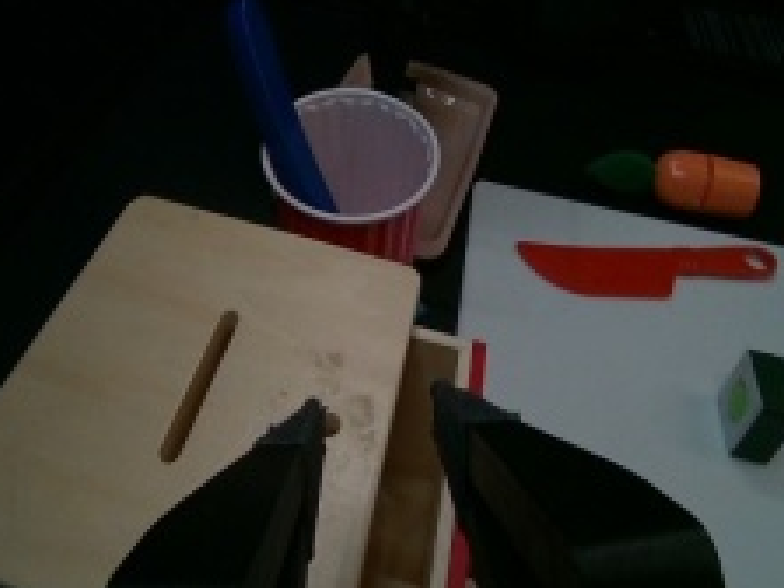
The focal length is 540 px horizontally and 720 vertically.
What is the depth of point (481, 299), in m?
0.38
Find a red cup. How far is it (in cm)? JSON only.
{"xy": [369, 152], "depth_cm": 34.0}
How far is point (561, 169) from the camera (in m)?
0.47
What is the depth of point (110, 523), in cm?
17.6
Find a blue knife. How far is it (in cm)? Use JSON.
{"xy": [264, 68], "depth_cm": 27.6}
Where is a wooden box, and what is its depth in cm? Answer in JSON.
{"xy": [169, 369], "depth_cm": 21.0}
